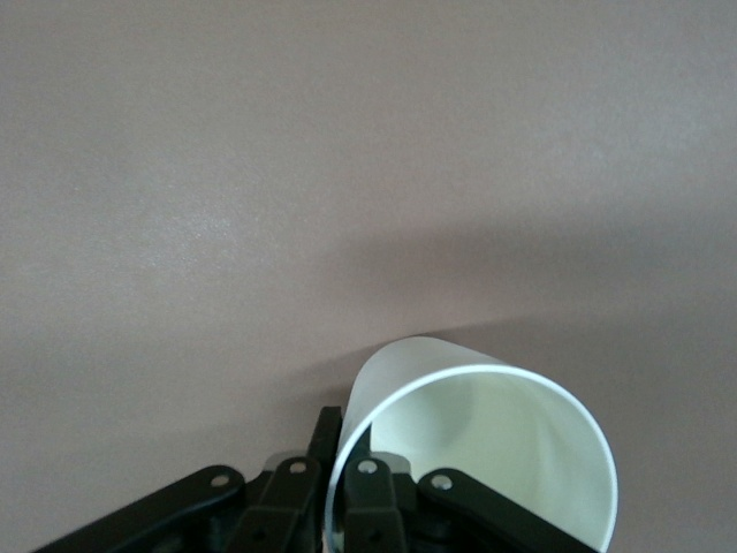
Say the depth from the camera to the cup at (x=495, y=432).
19.3 cm

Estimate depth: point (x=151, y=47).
18.5 cm

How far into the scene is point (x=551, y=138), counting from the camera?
18.9 cm

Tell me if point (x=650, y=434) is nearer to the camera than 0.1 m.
No

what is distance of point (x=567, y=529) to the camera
14.8 cm

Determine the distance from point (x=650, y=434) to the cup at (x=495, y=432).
7.2 cm

